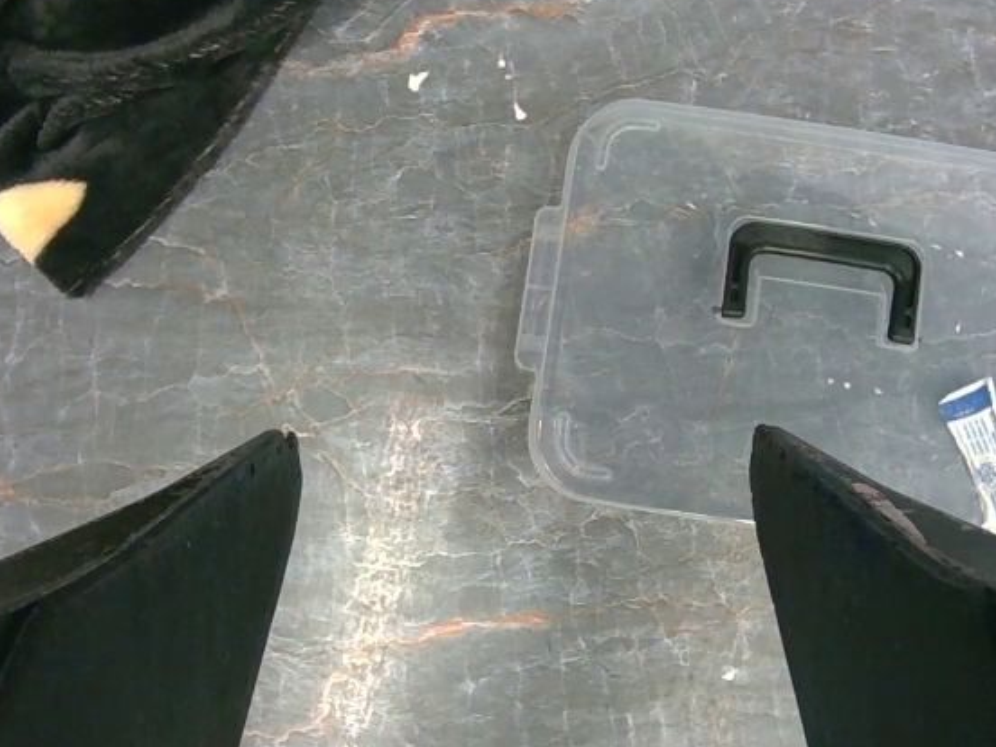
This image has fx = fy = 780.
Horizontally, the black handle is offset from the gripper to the right.
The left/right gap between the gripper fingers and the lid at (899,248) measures 0.151 meters to the right.
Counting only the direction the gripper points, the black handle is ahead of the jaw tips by 0.154 meters.
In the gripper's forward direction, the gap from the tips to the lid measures 0.150 meters.
